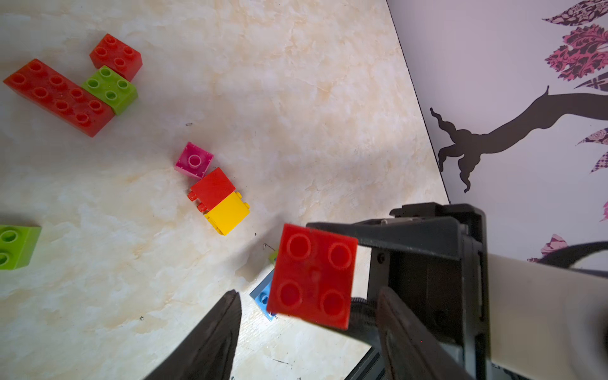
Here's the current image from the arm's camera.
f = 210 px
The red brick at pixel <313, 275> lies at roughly 3.3in from the camera.
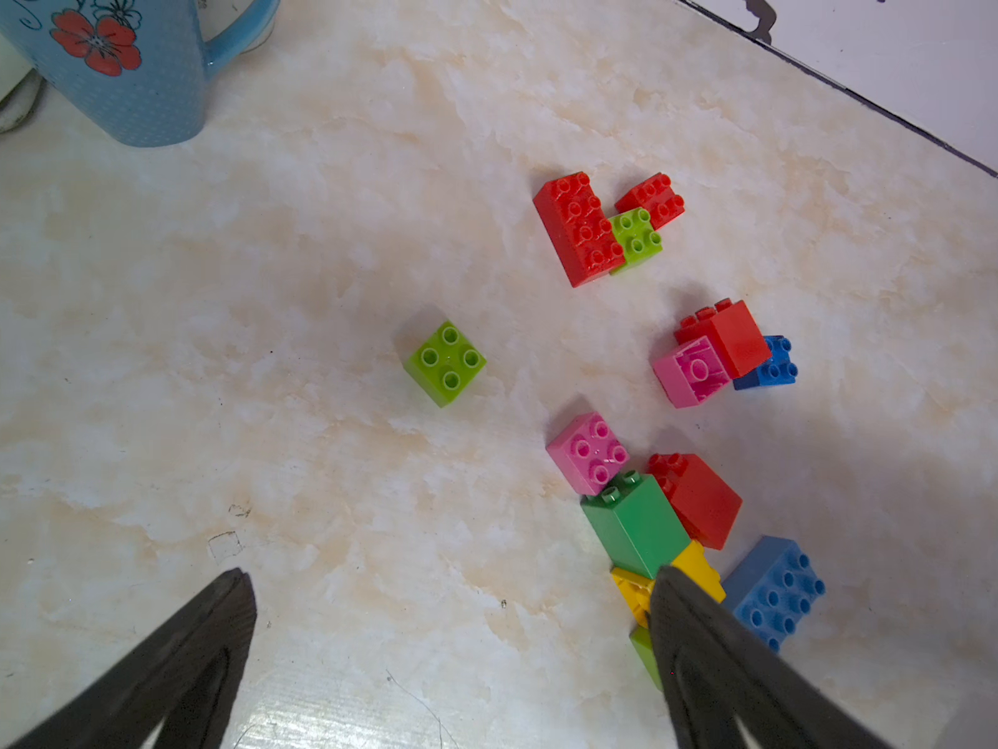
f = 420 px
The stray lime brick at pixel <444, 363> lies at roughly 8.8in from the camera.
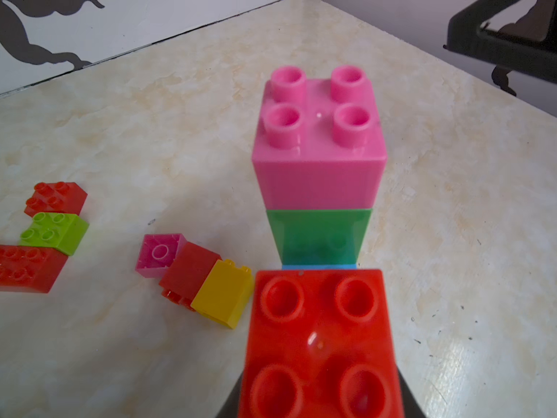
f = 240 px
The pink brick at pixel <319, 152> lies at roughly 2.4in from the camera.
